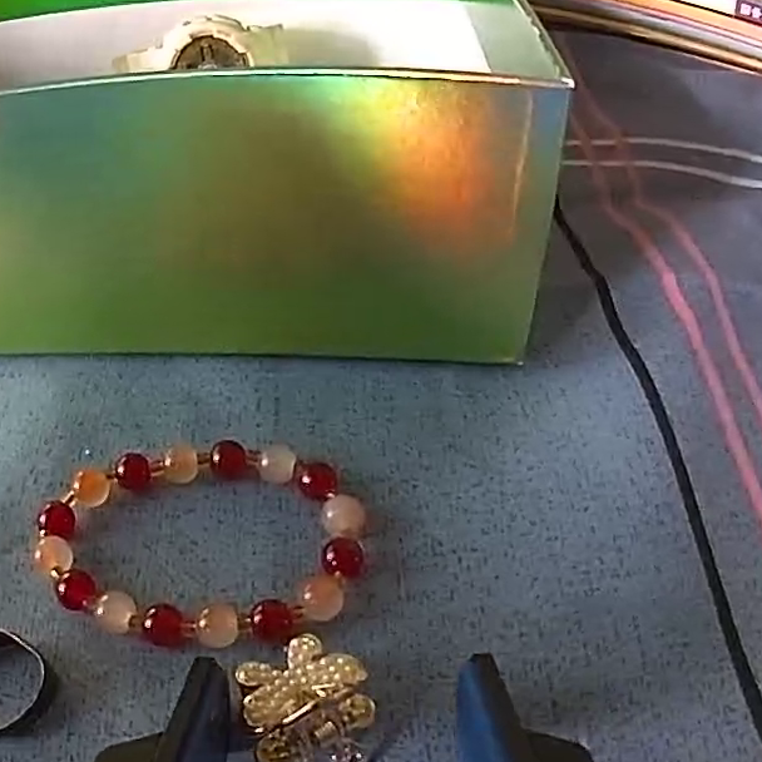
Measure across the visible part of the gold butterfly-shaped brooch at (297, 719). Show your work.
Physical size ≈ 2.0 cm
Edges: (254, 730), (373, 701)
Size in pixels = √((373 - 254)² + (730 - 701)²) = 122 px
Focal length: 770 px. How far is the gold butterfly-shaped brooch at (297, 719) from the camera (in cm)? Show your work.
Depth = focal length · physical size / size in pixels = 770 · 2.0 / 122 = 12.6 cm
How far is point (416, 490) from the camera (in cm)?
16.0
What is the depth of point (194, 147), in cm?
14.0
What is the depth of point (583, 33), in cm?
32.3
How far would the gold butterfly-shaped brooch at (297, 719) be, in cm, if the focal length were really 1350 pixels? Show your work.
Depth = focal length · physical size / size in pixels = 1350 · 2.0 / 122 = 22.1 cm
